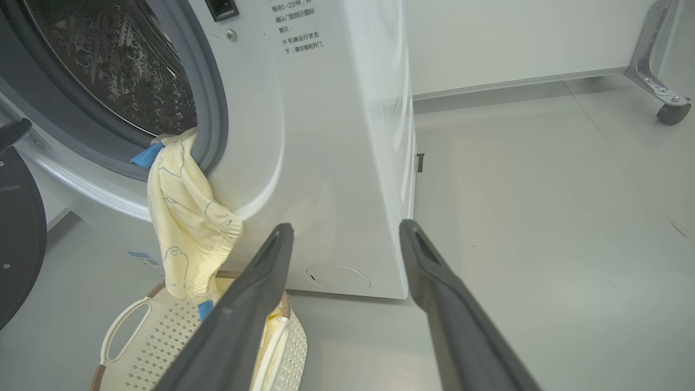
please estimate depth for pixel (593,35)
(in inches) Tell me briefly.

Pixel (593,35) has a depth from the camera of 23.5 inches.

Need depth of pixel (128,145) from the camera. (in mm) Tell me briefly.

Seen from the camera, pixel (128,145) lies at a depth of 388 millimetres.

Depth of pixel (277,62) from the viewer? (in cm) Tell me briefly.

The distance between the lens and pixel (277,62) is 19.7 centimetres.

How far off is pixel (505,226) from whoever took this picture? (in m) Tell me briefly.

From the viewpoint of this photo, pixel (505,226) is 0.507 metres away.

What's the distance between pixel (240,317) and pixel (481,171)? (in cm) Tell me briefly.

The segment joining pixel (240,317) and pixel (481,171) has a length of 65.7 centimetres.

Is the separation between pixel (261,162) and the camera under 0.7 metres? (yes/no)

yes

